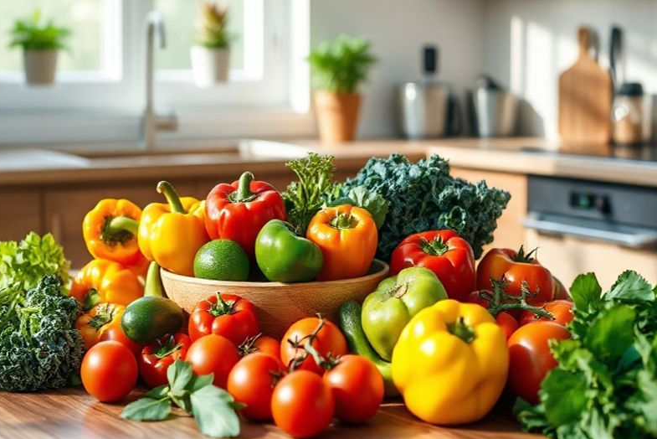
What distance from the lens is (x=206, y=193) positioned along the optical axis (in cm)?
373

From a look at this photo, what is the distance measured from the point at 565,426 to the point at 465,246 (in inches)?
12.2

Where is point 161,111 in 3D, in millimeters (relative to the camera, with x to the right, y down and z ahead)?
(-596, -385, 4458)

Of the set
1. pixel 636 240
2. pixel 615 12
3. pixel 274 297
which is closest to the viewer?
pixel 274 297

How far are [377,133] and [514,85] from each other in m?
0.57

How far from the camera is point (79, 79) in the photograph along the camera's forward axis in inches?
171

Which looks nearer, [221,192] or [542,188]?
[221,192]

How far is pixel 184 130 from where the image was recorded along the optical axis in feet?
14.6

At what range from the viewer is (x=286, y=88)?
474 cm

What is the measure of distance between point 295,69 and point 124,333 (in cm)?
339

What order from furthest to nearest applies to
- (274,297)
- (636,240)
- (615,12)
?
(615,12) > (636,240) > (274,297)

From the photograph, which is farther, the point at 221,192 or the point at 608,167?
the point at 608,167

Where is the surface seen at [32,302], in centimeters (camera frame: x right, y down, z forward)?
(-33, 9, 142)

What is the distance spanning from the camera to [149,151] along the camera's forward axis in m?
4.16

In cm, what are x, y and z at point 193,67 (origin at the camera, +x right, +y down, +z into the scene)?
(-48, -54, 445)

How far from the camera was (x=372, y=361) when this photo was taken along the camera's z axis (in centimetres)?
135

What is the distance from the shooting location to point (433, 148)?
422 cm

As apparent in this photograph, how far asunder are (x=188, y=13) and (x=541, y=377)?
3.45m

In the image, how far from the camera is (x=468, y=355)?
124 centimetres

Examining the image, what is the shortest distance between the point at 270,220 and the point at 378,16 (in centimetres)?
346

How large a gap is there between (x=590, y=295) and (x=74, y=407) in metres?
0.55

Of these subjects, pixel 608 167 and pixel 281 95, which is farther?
pixel 281 95

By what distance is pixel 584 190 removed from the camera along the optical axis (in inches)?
142
